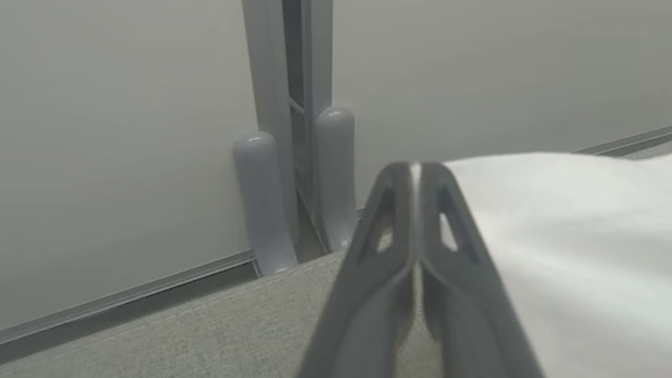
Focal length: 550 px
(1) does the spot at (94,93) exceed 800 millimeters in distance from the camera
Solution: No.
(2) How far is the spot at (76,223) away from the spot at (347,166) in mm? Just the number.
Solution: 235
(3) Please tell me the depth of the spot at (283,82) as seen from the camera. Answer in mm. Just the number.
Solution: 465
